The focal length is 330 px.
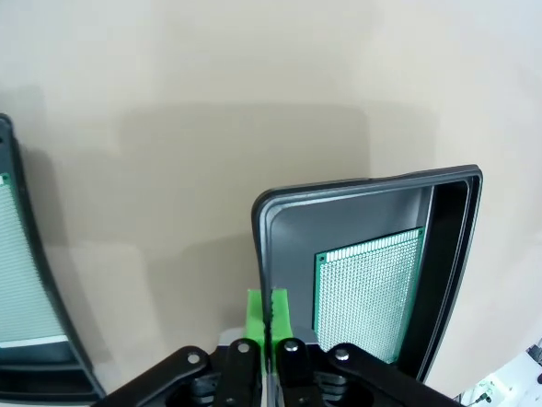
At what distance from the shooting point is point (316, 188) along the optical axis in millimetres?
121

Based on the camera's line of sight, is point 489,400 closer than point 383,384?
No

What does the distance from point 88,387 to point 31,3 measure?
25.0 centimetres

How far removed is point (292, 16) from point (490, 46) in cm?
18.5

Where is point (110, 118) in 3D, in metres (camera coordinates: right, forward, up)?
(-0.089, 0.166, 0.047)

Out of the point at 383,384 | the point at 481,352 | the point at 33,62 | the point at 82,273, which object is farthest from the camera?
the point at 481,352

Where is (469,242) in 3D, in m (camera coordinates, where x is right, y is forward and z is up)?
(0.110, 0.160, -0.021)

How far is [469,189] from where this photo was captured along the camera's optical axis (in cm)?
15.0

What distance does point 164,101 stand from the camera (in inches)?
6.76

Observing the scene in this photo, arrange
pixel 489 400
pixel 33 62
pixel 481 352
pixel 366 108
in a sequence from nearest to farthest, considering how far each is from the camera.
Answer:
pixel 33 62 < pixel 366 108 < pixel 481 352 < pixel 489 400

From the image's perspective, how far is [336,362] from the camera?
9.8cm

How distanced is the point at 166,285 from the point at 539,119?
1.252ft

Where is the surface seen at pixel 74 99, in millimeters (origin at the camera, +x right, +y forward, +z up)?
(-109, 157, 58)

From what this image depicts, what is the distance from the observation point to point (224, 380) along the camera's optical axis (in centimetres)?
9.0

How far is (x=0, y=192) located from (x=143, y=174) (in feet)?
0.312

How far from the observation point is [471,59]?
0.218 metres

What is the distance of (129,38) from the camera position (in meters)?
0.157

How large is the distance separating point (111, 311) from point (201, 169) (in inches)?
4.40

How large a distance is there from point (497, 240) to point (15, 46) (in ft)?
1.391

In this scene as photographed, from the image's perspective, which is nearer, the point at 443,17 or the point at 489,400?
the point at 443,17

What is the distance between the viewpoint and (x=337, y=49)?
7.46 inches

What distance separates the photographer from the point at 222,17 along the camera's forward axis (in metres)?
0.167

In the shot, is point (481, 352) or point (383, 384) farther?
point (481, 352)
